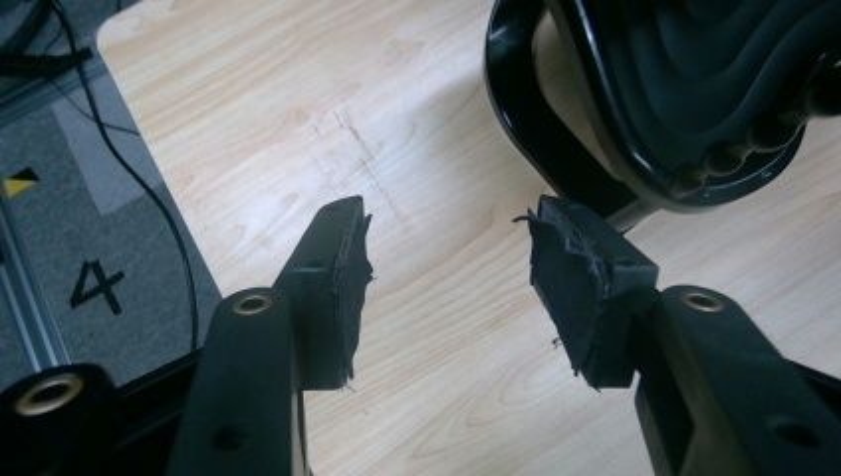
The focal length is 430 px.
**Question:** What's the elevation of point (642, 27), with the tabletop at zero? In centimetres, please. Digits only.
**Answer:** 13.7

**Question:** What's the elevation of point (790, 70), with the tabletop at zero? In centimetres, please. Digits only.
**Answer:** 10.6

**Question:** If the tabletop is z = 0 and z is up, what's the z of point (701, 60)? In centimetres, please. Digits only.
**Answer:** 12.3

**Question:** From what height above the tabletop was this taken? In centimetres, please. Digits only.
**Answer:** 34.0

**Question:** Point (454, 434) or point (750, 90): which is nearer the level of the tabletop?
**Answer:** point (454, 434)

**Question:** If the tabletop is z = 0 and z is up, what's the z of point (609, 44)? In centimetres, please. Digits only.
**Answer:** 14.0

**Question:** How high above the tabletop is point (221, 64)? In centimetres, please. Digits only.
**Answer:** 0.0

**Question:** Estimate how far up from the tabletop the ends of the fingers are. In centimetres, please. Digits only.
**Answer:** 23.0

